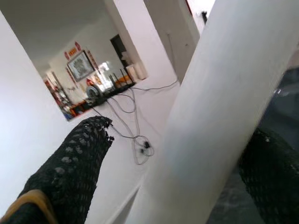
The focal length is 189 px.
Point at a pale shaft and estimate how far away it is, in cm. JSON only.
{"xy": [215, 117], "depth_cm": 6.9}
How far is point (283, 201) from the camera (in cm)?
6.3
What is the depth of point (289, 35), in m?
0.064
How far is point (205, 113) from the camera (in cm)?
7.0
